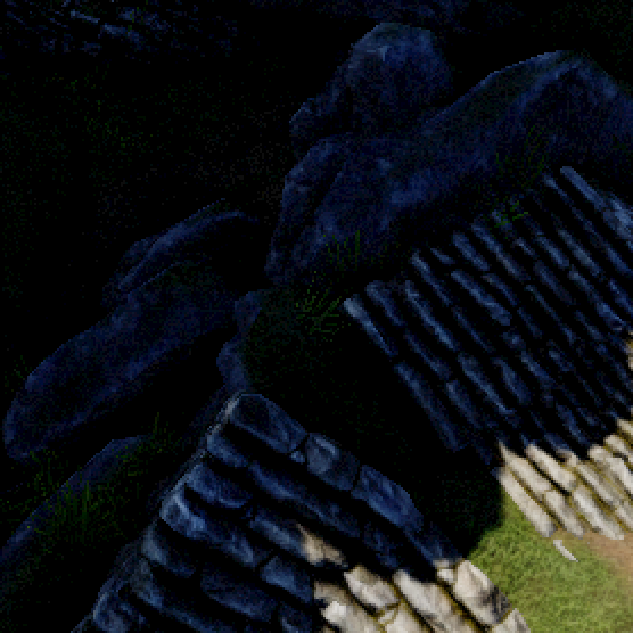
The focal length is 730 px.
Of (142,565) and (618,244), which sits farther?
(618,244)

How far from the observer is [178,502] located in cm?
670

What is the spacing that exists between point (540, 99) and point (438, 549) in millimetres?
6322

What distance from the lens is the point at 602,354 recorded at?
8717mm

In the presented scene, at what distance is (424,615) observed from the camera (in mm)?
6765

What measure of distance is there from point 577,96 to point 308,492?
693 cm

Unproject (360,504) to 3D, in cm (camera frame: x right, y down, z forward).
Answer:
(47, 182, 712)

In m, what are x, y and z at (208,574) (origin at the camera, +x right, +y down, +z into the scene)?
(-0.91, 2.27, 6.60)

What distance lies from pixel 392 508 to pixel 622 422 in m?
2.93

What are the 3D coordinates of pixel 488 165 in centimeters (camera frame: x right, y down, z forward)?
(245, -213, 996)

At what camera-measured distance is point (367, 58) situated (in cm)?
980

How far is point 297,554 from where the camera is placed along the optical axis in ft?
22.4

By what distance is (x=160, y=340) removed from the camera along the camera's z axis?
10.5 m

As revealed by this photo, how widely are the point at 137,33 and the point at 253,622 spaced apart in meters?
11.4

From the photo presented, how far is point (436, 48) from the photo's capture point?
10.2 m

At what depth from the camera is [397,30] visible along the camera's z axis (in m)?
9.95

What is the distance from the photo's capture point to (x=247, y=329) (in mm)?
8042

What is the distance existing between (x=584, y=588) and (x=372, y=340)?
11.3 feet

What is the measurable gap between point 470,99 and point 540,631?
22.3 ft
